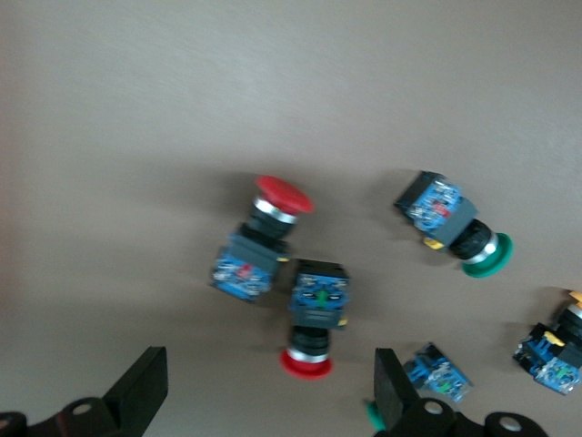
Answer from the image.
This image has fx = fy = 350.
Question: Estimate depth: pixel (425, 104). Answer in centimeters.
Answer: Depth: 24.0 cm.

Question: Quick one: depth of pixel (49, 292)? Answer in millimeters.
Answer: Around 246 mm.

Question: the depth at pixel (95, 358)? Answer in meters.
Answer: It's about 0.261 m away.

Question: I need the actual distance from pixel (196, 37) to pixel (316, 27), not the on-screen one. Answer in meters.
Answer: Straight line: 0.075 m.

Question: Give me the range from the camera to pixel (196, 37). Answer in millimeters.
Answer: About 216 mm.

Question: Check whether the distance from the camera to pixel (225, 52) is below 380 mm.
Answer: yes

